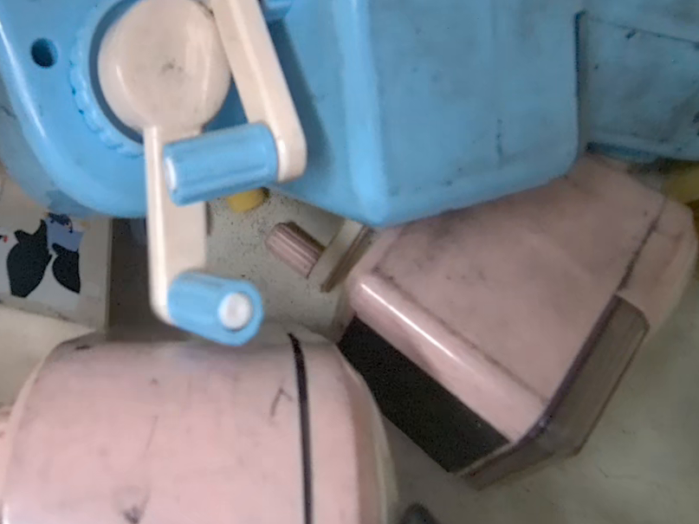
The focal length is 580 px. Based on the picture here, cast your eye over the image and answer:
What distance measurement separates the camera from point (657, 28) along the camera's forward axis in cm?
15.2

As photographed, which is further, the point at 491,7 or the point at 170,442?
the point at 491,7

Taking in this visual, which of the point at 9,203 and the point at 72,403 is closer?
the point at 72,403

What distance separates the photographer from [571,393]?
0.466 ft

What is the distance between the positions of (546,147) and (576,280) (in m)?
0.040

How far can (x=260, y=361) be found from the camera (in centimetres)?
9.7

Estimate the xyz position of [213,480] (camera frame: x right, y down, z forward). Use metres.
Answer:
(-0.020, 0.029, 0.084)

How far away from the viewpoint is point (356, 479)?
0.089m

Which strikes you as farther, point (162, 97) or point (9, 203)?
point (9, 203)

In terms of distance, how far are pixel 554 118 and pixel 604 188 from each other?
0.047 m

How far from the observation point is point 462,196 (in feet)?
0.376

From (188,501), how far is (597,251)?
0.364ft

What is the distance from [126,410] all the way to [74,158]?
45mm

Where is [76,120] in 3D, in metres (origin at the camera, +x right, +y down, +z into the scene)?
(-0.051, -0.025, 0.099)

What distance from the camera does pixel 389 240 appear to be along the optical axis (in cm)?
14.6

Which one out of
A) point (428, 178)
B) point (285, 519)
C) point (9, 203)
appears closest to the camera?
point (285, 519)

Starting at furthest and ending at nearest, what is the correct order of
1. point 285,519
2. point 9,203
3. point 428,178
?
1. point 9,203
2. point 428,178
3. point 285,519

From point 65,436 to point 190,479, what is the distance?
0.067ft

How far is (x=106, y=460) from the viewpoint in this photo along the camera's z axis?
0.268ft

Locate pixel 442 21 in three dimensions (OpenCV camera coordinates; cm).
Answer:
(1.4, -3.8, 10.5)

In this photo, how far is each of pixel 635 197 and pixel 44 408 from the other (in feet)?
0.465

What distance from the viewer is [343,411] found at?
9.3 cm

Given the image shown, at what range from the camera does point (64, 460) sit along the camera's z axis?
0.080m
